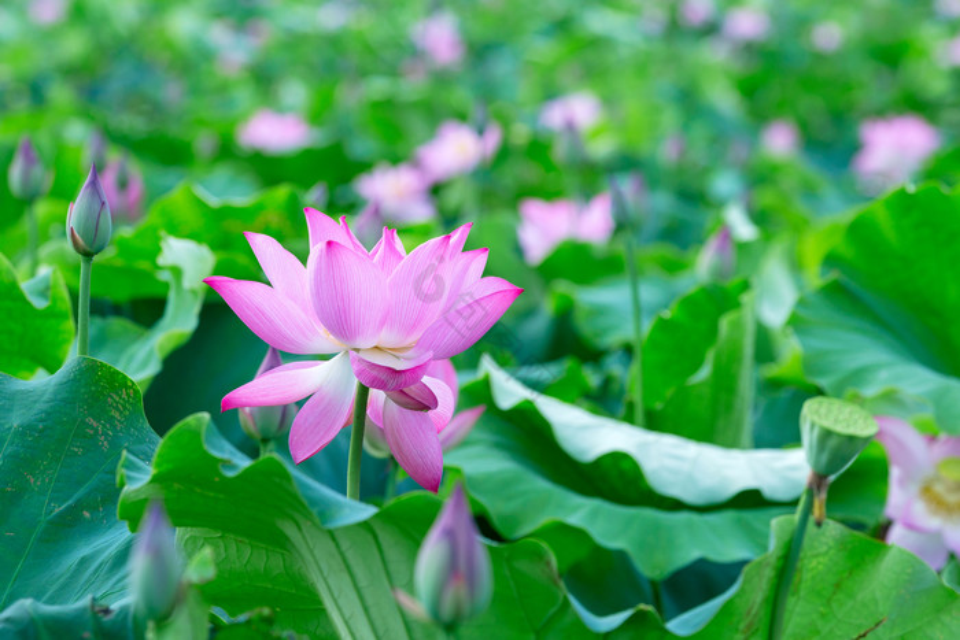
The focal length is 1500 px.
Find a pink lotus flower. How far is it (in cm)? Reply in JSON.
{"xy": [365, 332], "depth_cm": 98.6}
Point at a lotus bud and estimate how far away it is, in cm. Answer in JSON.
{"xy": [453, 566], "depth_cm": 83.4}
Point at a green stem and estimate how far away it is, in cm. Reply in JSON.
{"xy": [637, 326], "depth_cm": 151.6}
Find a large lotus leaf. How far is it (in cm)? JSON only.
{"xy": [656, 452], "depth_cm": 131.5}
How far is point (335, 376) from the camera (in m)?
1.009
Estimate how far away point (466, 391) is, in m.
1.441
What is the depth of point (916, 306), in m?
1.593
